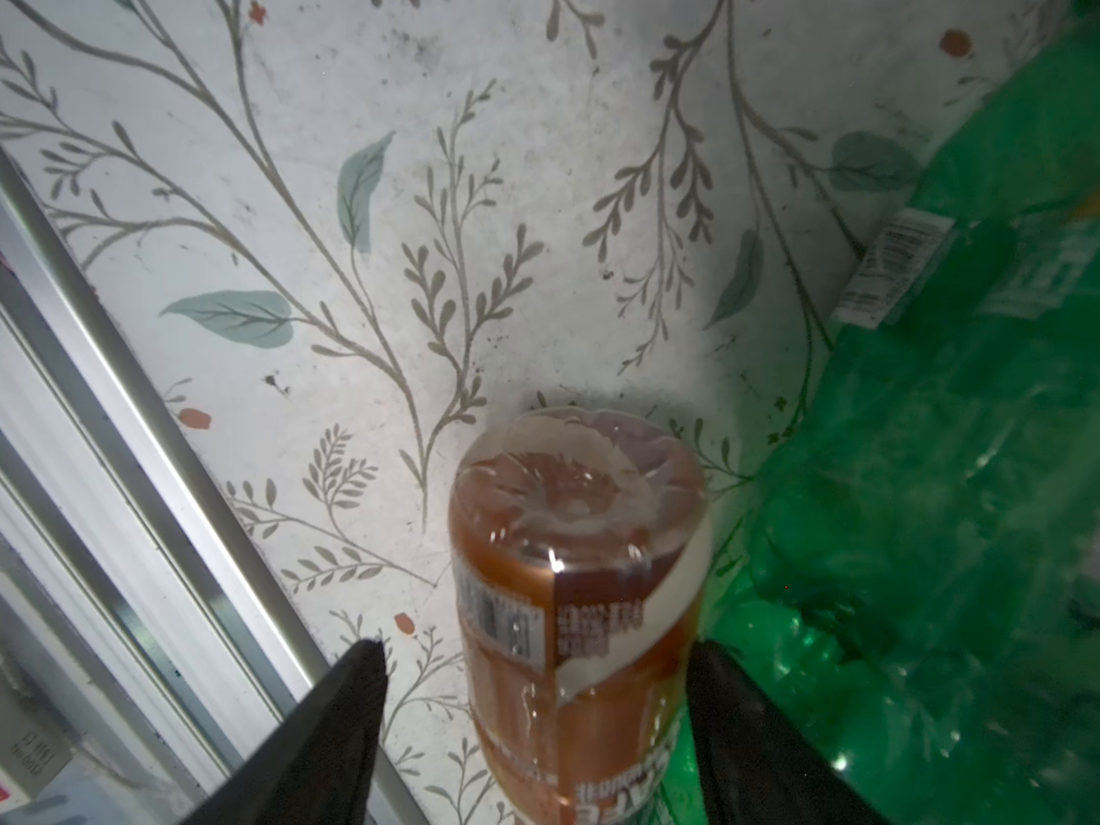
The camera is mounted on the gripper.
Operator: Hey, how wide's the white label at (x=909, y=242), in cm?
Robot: 1.5
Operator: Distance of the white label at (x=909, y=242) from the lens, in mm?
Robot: 118
